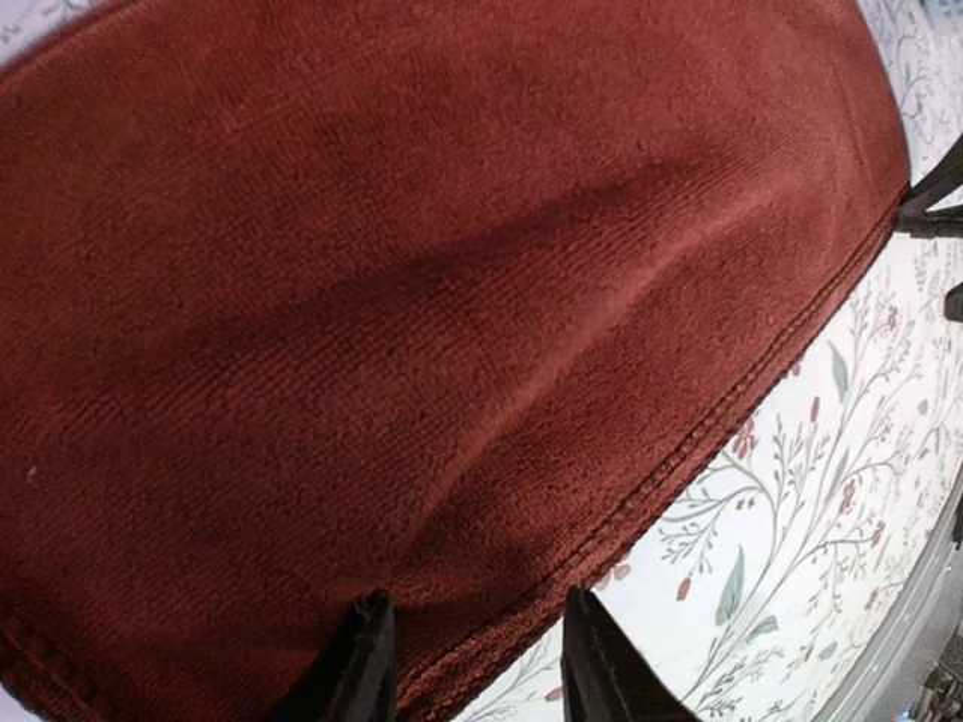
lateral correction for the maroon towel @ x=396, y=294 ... left
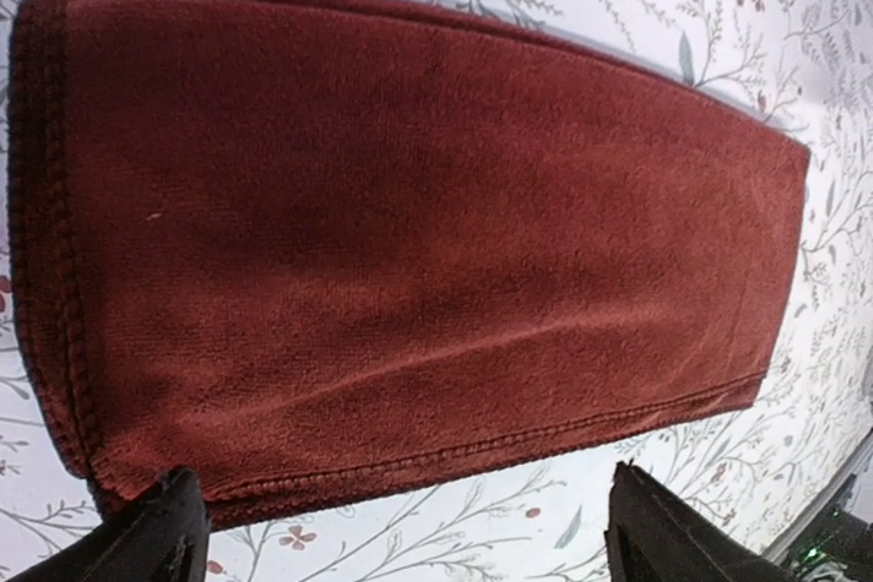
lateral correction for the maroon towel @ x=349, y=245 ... left
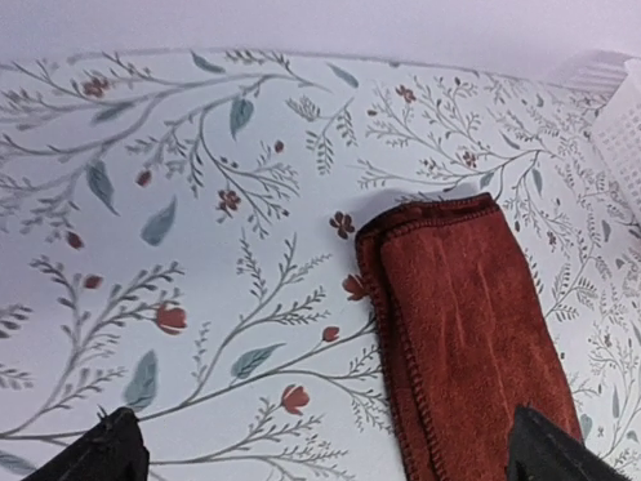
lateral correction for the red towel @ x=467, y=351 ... right
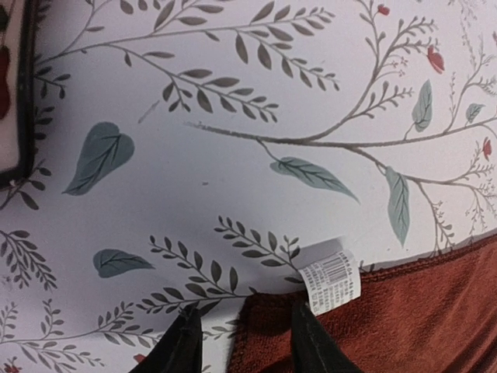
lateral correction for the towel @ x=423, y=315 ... right
